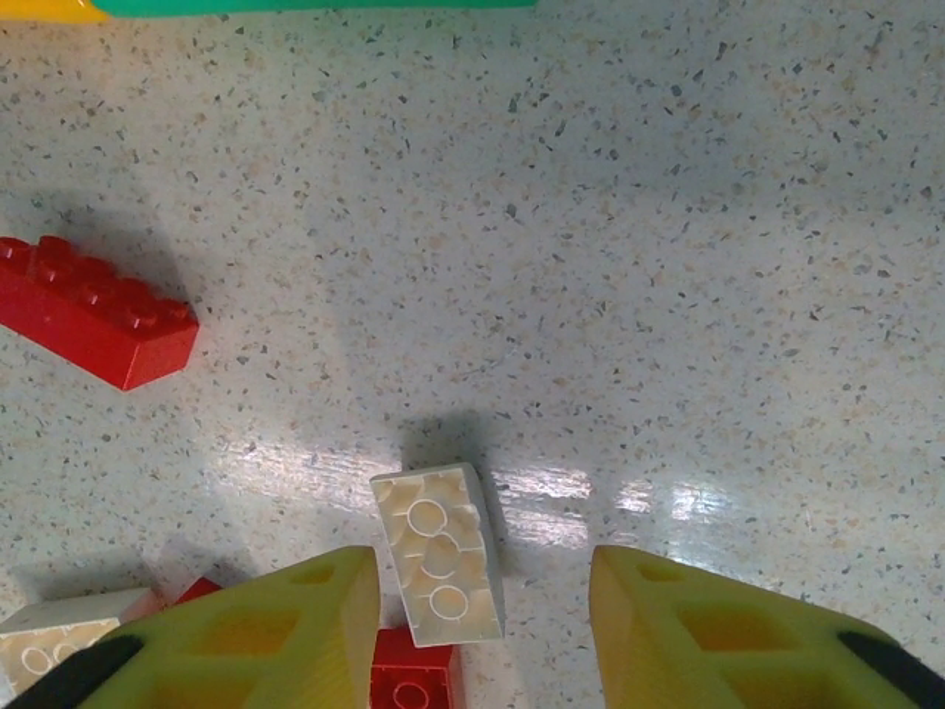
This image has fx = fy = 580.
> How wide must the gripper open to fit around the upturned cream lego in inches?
1.4 inches
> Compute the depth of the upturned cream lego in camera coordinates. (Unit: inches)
7.6 inches
